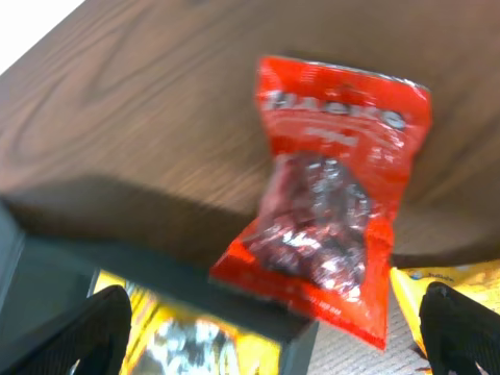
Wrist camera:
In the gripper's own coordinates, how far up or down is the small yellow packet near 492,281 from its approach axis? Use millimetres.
down by 47 millimetres
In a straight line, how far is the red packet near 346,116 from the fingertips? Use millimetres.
143 millimetres
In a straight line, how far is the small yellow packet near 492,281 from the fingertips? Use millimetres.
140 millimetres
